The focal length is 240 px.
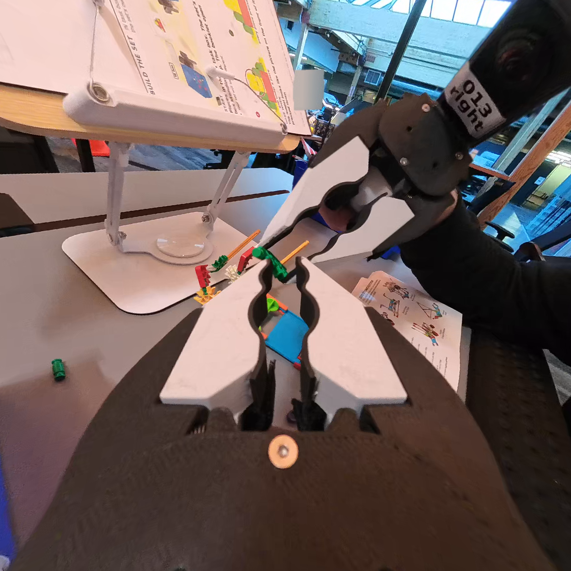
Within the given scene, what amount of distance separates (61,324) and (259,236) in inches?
11.69

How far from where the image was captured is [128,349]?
0.214m

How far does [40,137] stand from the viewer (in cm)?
97.2

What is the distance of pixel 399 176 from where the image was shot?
0.169 metres

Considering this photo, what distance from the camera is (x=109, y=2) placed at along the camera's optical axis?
0.181 metres

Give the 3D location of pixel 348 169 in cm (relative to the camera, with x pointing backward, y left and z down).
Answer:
(-16.2, -4.3, -7.9)

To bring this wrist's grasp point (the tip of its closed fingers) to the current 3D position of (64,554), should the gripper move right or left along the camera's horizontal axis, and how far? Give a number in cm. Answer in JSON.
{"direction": "left", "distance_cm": 3.5}

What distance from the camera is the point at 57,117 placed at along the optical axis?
152 millimetres

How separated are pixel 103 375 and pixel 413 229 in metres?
0.262

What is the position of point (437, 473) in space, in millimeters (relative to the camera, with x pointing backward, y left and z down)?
(-46, -29, 36)

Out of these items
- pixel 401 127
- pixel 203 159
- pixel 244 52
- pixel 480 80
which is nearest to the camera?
pixel 480 80

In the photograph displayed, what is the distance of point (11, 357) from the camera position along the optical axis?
7.23 inches

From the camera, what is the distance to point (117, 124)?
0.171 meters

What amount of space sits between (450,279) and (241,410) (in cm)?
36.4

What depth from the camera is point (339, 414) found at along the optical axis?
0.059 m

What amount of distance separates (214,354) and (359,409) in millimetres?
45

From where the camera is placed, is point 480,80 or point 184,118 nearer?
point 480,80

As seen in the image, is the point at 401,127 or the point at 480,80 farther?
the point at 401,127

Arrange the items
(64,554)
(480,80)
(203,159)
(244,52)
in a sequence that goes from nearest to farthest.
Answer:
(64,554)
(480,80)
(244,52)
(203,159)

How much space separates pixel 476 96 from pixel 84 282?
14.20 inches

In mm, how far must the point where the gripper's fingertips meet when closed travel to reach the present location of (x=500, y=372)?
335

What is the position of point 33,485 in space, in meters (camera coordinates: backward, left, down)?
(-0.139, 0.146, 0.116)

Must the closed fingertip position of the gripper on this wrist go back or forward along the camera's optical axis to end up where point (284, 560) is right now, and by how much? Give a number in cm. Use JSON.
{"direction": "back", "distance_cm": 11.5}

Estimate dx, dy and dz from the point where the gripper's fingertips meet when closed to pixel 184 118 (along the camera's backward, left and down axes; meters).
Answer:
(-0.043, 0.082, -0.120)

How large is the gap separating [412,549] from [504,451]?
0.275 meters

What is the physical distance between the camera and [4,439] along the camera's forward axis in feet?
0.490

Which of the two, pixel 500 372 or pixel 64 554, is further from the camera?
pixel 500 372
